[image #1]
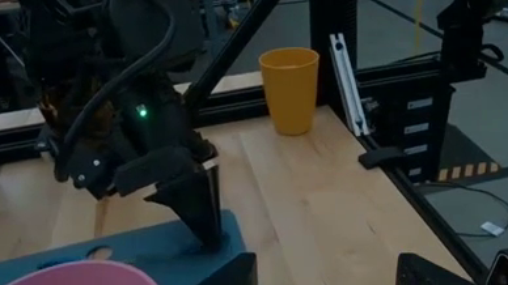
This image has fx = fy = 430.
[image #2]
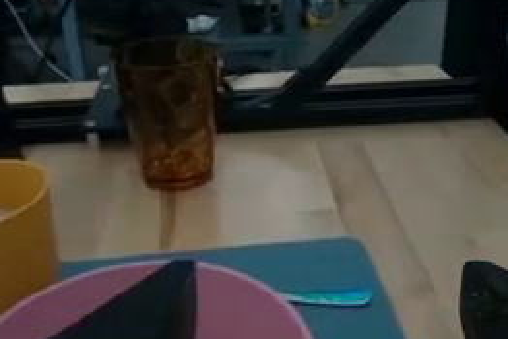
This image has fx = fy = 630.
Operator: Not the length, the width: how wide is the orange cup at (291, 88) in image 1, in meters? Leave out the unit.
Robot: 0.069
